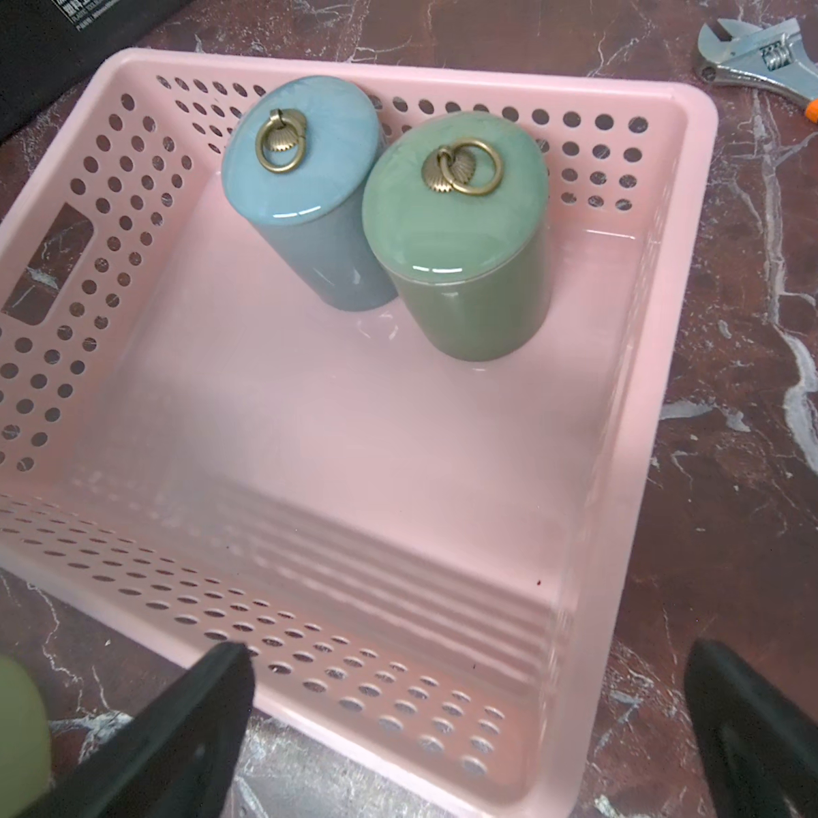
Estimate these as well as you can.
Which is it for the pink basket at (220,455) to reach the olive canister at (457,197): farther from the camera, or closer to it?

closer

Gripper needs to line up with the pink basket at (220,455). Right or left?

left

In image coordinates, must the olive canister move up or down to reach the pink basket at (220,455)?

down

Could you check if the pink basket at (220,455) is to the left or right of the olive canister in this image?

left

